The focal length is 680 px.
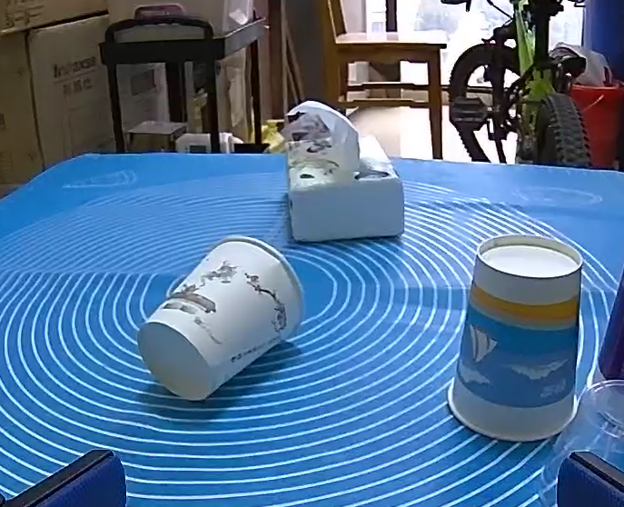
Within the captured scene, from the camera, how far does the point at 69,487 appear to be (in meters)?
0.10

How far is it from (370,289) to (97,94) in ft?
2.44

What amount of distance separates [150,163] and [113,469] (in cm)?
64.3

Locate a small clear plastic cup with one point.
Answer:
(622,427)

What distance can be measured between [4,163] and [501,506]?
0.94 metres

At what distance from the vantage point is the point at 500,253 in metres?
0.29

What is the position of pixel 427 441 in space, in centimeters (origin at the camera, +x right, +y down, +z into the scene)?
(5.2, 8.5, 29.6)

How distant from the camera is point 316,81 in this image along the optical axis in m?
2.07

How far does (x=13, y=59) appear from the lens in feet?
2.93

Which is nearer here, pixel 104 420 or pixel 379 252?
pixel 104 420

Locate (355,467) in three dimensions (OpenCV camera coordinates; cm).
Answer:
(1.8, 9.2, 28.3)

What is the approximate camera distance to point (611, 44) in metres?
1.90

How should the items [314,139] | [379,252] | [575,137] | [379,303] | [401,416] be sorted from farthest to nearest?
1. [575,137]
2. [314,139]
3. [379,252]
4. [379,303]
5. [401,416]

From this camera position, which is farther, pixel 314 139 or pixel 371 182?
pixel 314 139

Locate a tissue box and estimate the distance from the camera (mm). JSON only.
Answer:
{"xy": [345, 195], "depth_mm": 496}

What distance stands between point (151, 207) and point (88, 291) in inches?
6.44

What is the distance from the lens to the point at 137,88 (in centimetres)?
113.3

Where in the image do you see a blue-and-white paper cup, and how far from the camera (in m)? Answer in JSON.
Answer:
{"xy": [522, 352], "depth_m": 0.279}

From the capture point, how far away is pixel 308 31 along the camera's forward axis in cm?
200.5

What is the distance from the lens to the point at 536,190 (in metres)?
0.60
